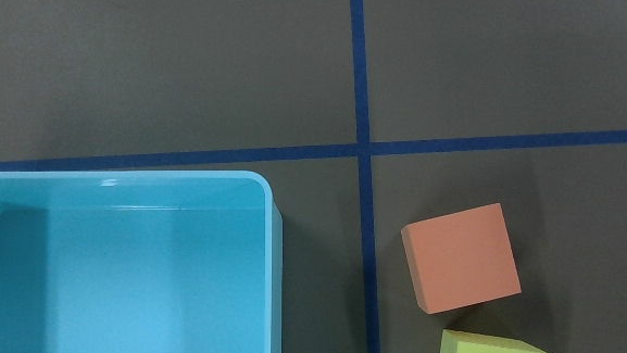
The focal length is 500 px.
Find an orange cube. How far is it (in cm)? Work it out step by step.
Location: (460, 257)
Endpoints: (449, 214), (471, 305)
Apparent span = √((471 − 449)² + (305 − 214)²) = 94 px
True span ≈ 6.1 cm
Depth = focal length × true span ÷ apparent span = 500 × 6.1 ÷ 94 = 32.4 cm
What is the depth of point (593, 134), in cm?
39.0
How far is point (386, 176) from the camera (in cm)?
39.2
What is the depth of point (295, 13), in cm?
39.7
